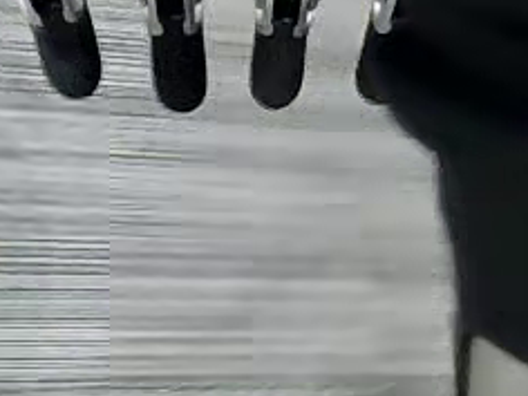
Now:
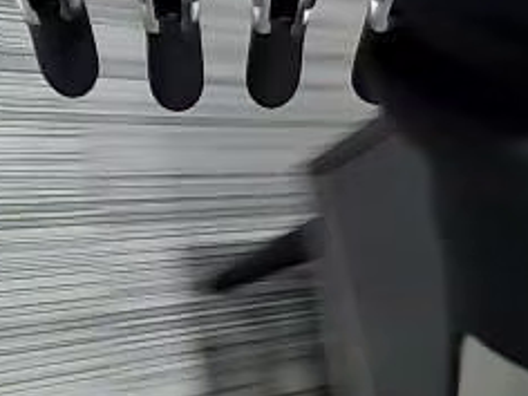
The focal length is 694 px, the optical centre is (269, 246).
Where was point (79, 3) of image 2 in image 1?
on the gripper
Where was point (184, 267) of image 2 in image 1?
hidden
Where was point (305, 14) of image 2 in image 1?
on the gripper
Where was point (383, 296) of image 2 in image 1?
out of view
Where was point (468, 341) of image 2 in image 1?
on the gripper
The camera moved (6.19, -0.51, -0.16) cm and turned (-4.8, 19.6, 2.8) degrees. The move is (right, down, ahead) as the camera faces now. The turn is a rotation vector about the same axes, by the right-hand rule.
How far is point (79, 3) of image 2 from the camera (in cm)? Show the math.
Match in image 1: it moves with the camera, so can't triangulate
Estimated depth ≈ 15.6 cm
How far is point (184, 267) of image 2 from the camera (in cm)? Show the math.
Match in image 1: hidden, so can't triangulate
Estimated depth ≈ 74.3 cm
